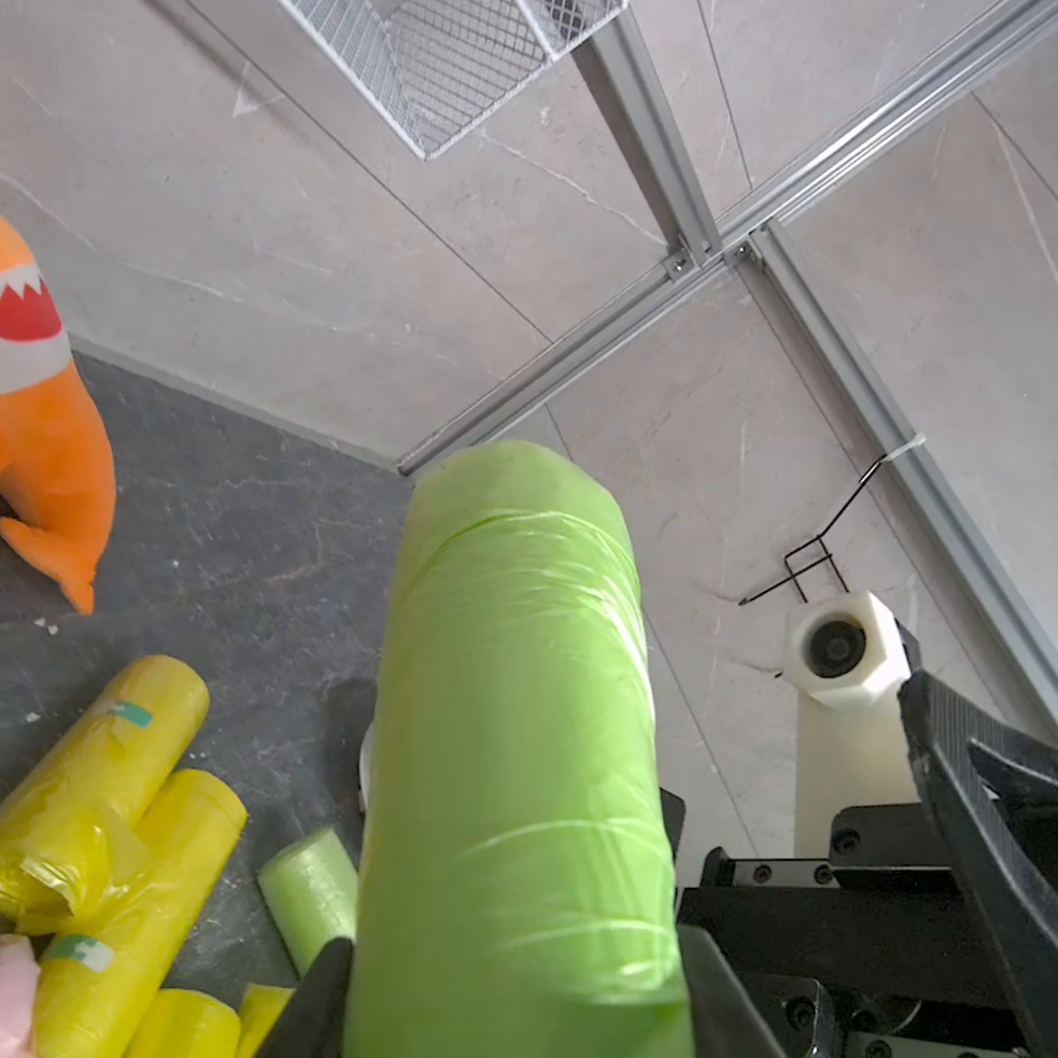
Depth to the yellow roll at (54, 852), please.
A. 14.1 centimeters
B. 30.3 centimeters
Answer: B
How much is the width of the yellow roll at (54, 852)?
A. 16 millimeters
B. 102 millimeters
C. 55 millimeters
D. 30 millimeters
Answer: C
